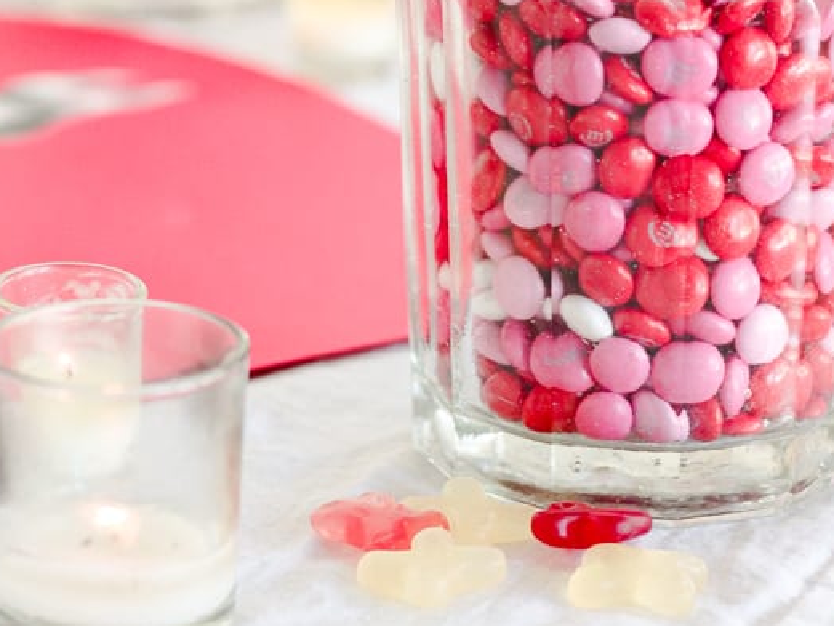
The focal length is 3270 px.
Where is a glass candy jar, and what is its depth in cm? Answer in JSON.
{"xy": [647, 140], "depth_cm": 61.9}
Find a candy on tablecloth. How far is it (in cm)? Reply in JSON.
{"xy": [431, 570], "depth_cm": 61.0}
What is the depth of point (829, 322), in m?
0.645
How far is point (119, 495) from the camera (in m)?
0.583
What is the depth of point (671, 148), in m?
0.617
